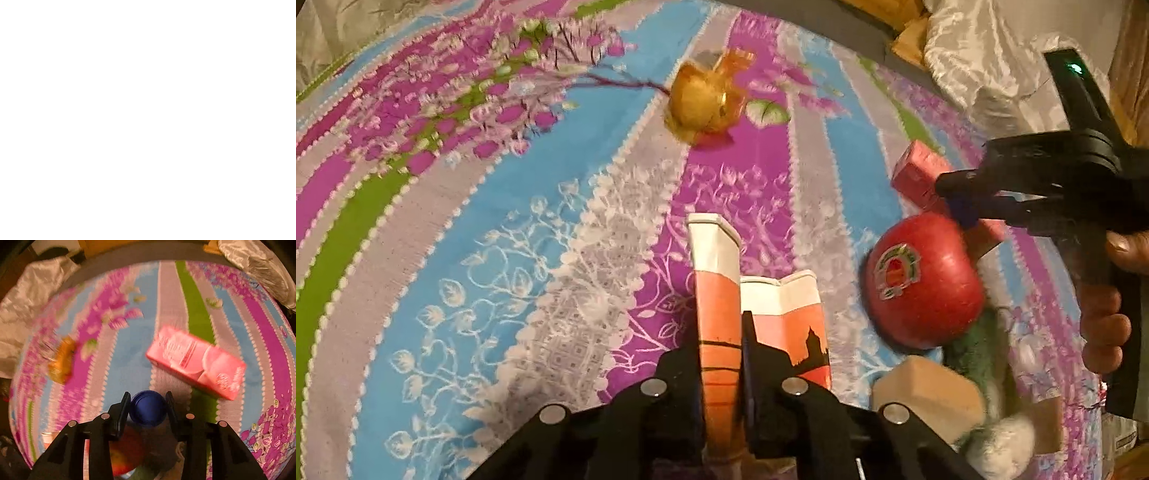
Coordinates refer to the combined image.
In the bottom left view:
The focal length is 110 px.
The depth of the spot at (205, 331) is 7 inches.
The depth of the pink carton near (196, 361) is 5 inches.
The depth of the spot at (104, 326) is 9 inches.
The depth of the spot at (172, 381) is 7 inches.
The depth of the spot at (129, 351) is 8 inches.
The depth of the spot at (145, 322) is 8 inches.
